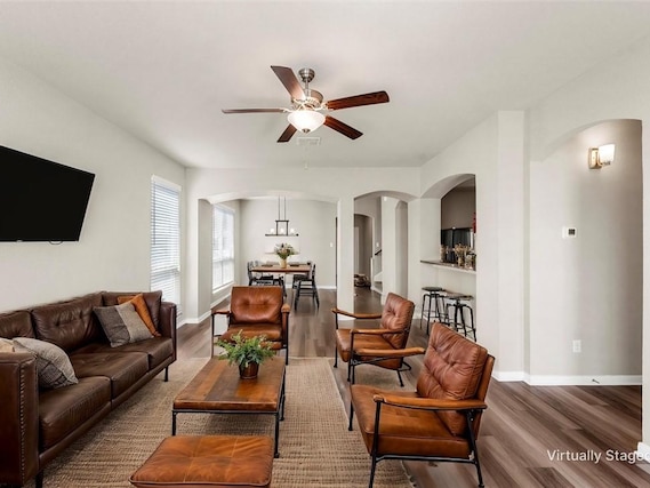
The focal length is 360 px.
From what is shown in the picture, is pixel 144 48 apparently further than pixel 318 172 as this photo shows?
No

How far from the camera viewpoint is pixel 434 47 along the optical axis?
8.23 ft

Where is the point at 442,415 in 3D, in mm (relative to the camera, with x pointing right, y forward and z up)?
(677, 2117, -991)

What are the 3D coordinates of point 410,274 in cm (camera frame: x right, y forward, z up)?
(159, 682, -58)

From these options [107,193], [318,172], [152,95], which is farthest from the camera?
[318,172]

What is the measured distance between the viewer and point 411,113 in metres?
3.80

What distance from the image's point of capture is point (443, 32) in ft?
7.68

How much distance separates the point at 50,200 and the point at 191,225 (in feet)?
11.0

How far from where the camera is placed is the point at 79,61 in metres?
2.61

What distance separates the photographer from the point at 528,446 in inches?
101

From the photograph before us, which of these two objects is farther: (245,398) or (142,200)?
(142,200)

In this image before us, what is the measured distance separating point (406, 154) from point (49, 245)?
4604 mm

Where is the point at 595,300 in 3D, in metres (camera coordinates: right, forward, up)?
(2.66, 3.67, -0.55)

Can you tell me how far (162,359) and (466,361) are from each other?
267 cm

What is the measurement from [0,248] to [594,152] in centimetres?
523

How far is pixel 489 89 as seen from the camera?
3.24 metres

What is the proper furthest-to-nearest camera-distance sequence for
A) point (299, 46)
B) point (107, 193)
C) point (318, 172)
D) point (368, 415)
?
point (318, 172) → point (107, 193) → point (299, 46) → point (368, 415)

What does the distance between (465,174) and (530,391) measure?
260 centimetres

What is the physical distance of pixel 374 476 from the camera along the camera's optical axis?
2.06 meters

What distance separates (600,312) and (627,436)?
1.30m

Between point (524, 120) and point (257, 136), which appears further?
point (257, 136)

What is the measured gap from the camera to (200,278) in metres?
6.34

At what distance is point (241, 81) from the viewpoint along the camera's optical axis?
298cm
